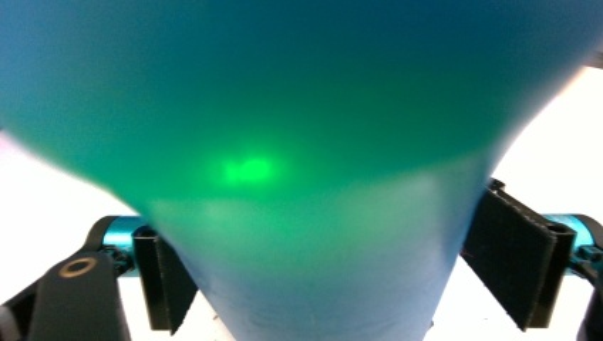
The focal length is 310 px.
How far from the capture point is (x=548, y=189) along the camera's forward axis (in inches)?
7.34

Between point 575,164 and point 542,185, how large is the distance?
31mm

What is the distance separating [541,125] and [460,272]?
14.0cm

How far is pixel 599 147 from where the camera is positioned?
8.03 inches

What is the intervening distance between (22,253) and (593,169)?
0.365 metres

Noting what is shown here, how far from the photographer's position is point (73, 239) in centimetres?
19.8

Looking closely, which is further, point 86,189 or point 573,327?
point 86,189

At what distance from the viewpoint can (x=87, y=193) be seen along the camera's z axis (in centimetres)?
22.3

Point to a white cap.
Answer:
(299, 142)

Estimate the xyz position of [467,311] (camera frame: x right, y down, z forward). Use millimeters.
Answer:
(79, 68, 146)

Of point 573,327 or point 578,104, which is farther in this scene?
point 578,104

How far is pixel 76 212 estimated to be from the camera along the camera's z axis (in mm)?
213

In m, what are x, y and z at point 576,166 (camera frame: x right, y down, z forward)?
(0.175, -0.002, 0.195)

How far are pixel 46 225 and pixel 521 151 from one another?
32.6 centimetres

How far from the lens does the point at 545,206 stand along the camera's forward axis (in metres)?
0.179

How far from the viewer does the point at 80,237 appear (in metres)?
0.198

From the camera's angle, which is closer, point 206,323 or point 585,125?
point 206,323

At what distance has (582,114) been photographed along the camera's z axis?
225 mm
